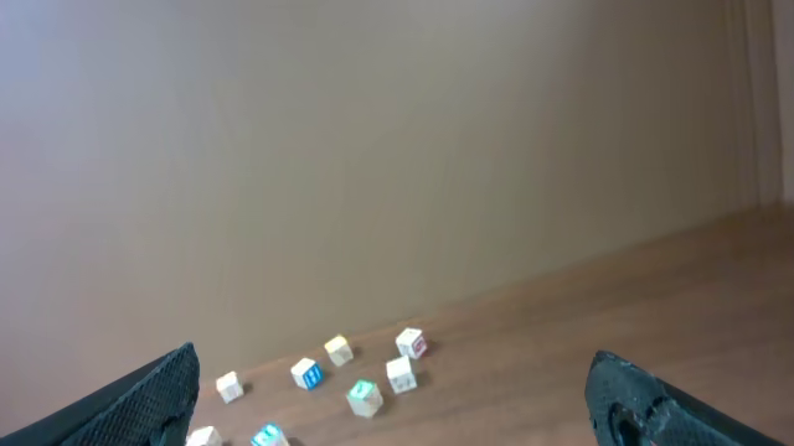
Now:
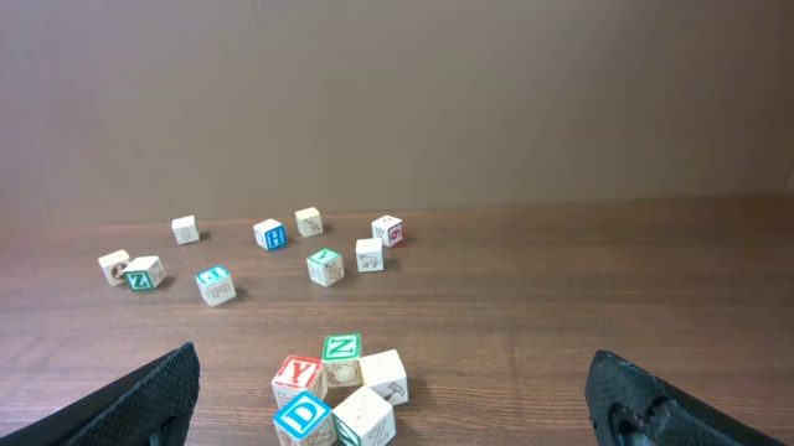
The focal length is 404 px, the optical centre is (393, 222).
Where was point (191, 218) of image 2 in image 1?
[232, 375]
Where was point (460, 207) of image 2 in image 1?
[473, 297]
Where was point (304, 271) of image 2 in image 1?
[346, 406]
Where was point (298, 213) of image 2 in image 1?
[327, 346]
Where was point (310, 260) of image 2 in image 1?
[350, 397]
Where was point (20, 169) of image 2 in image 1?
[73, 366]
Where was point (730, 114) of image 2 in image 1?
[684, 155]
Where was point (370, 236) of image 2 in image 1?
[397, 354]
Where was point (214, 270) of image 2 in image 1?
[266, 430]
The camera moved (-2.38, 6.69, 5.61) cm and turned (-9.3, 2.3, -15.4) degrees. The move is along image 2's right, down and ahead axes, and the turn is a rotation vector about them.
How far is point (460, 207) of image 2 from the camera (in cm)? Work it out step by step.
In image 1: (473, 297)
Lens distortion: small
Without the rotation = (473, 297) rotated by (9.3, -2.3, 15.4) degrees = (441, 247)
Disparity in y = 247 - 207 = 40 px
Pixels from centre = 247 - 222 = 25 px
Depth = (focal length * move down - pixels from centre * move ahead) / disparity = (404 * 6.69 - 25 * 5.61) / 40 = (2702.76 - 140.25) / 40 = 2562.51 / 40 = 64.1 cm
